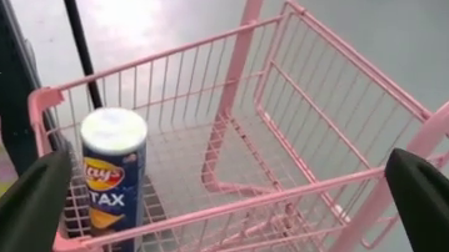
Question: I'd like to know the width of the translucent lid at [114, 129]. I need it in centimetres. Just the number.
Answer: 6.5

Question: How far back from the lens is the translucent lid at [114, 129], in centimetres? Just the number.
Answer: 40.8

